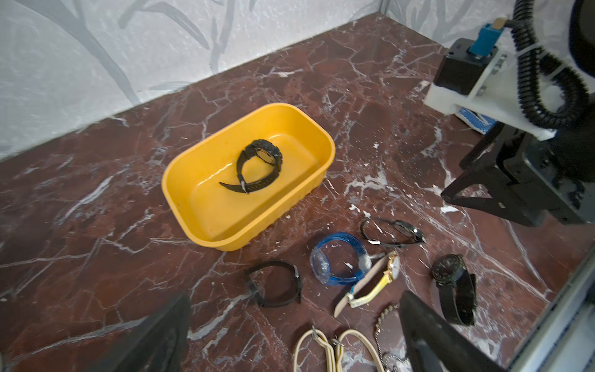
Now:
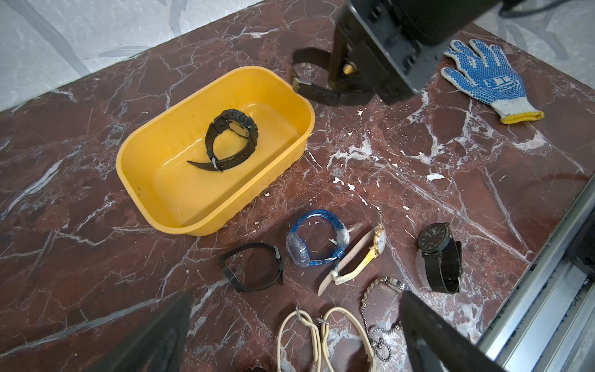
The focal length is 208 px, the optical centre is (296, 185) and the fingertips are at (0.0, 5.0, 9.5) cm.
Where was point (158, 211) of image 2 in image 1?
[193, 225]
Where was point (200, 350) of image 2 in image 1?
[220, 360]
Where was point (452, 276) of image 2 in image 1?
[467, 309]
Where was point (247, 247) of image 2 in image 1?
[268, 265]
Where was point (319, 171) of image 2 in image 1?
[337, 198]
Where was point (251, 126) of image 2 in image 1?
[277, 155]
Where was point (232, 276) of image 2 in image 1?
[255, 289]
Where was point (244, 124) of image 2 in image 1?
[271, 152]
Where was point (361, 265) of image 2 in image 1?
[375, 289]
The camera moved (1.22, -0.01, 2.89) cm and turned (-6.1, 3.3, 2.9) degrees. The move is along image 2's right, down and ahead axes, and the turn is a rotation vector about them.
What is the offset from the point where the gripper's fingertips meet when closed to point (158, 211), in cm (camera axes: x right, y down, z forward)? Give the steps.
In image 1: (193, 225)
Lens distortion: small
Without the rotation = (193, 225) rotated by (6.1, -3.3, -2.9) degrees = (181, 209)
Parallax in x = 181 - 158 = 23 px
Pixels from centre = 181 - 296 = -115 px
Depth = (focal length · move right - pixels from centre · move ahead) / parallax = (208 · 1.22 - (-115) · 2.89) / 23 = (253.76 - (-332.35)) / 23 = 586.11 / 23 = 25.5 cm
Right of the camera ≈ -16.9 cm
Down from the camera ≈ 3.0 cm
Offset = (right, down, depth) - fingertips = (-16.9, 3.0, 25.5) - (0.0, 5.0, 9.5) = (-16.9, -2.0, 16.0) cm
Is that point where the fingertips would close? no
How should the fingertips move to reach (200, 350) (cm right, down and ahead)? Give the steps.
In image 1: (220, 360)
Lens distortion: small
Without the rotation = (220, 360) rotated by (6.1, -3.3, -2.9) degrees = (221, 332)
Parallax in x = 221 - 200 = 21 px
Pixels from centre = 221 - 296 = -75 px
Depth = (focal length · move right - pixels from centre · move ahead) / parallax = (208 · 1.22 - (-75) · 2.89) / 21 = (253.76 - (-216.75)) / 21 = 470.51 / 21 = 22.4 cm
Right of the camera ≈ -10.4 cm
Down from the camera ≈ 16.7 cm
Offset = (right, down, depth) - fingertips = (-10.4, 16.7, 22.4) - (0.0, 5.0, 9.5) = (-10.4, 11.7, 12.9) cm
Is that point where the fingertips would close? no
